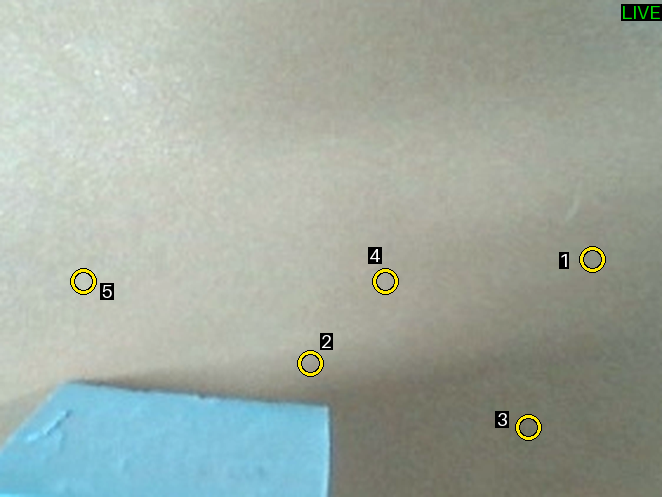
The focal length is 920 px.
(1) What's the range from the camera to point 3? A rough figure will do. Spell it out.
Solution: One hundred ninety-three millimetres
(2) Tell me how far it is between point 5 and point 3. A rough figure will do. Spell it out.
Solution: Ninety-eight millimetres
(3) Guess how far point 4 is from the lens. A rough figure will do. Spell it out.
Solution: One hundred eighty-eight millimetres
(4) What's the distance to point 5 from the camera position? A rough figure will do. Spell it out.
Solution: One hundred eighty-eight millimetres
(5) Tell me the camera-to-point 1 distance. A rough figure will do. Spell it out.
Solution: One hundred eighty-eight millimetres
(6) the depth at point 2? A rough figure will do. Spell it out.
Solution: One hundred ninety-one millimetres
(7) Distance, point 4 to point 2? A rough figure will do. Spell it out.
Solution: Twenty-three millimetres
